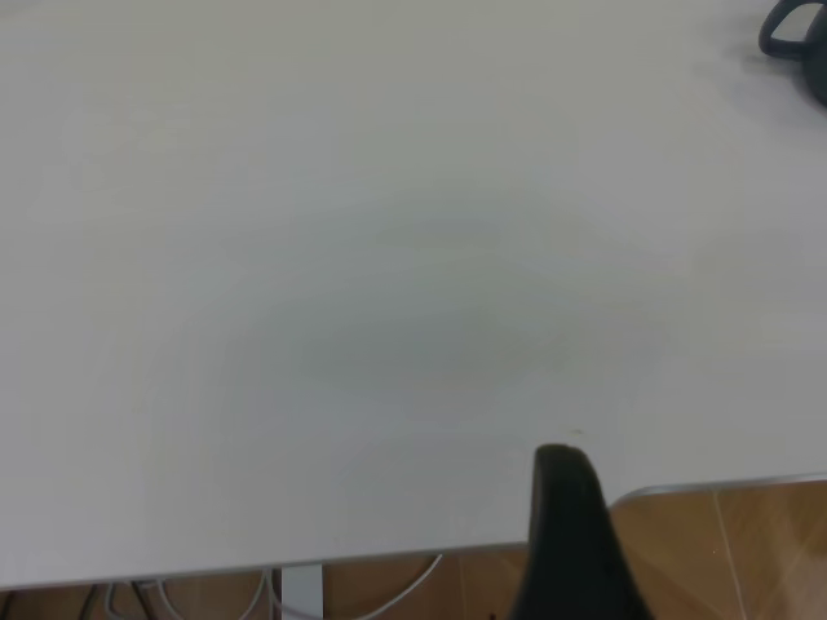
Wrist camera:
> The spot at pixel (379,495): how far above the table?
roughly 0.000 meters
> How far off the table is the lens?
roughly 0.455 meters
